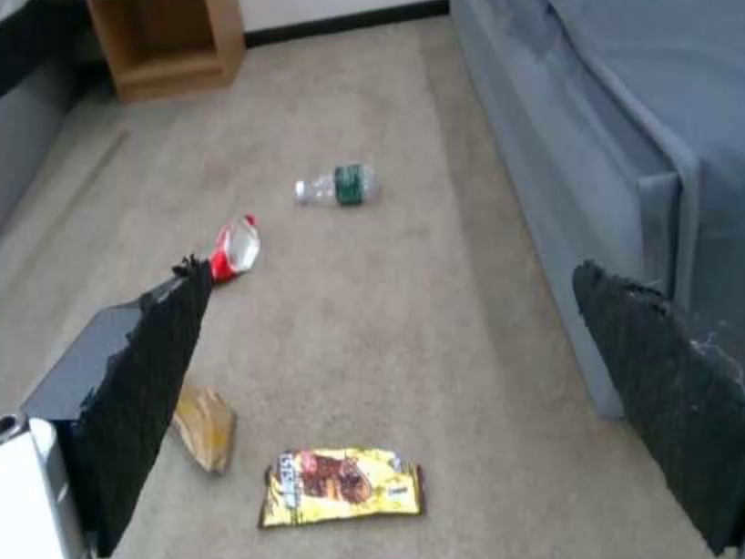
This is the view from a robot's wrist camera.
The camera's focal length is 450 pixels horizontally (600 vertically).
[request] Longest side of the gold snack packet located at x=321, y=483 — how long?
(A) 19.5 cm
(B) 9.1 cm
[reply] A
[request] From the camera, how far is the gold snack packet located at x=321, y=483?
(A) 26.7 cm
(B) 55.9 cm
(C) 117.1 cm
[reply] B
